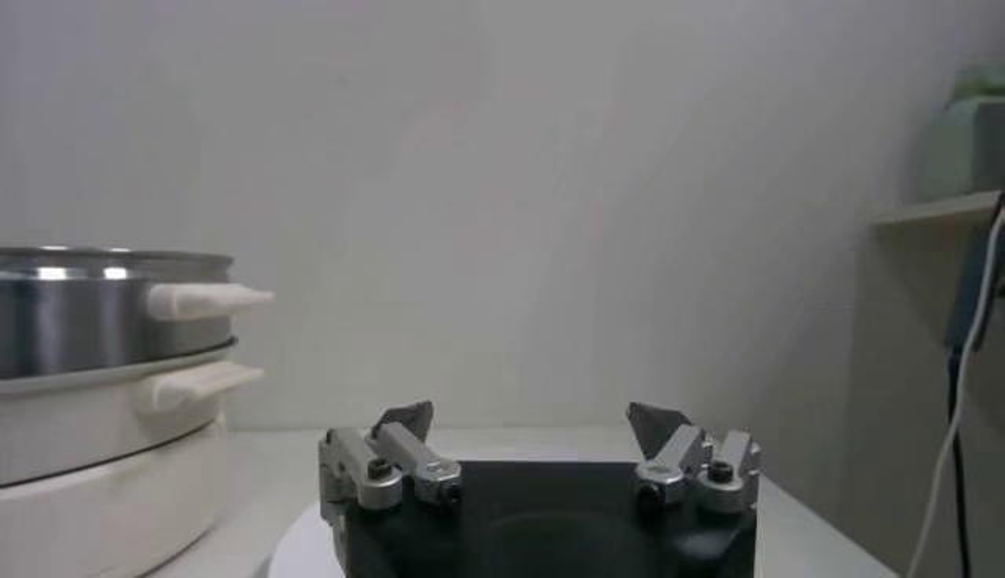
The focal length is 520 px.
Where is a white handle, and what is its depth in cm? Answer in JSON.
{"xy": [179, 302], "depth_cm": 33.2}
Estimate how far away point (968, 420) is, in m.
0.78
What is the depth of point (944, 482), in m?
0.74
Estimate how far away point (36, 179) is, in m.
0.68
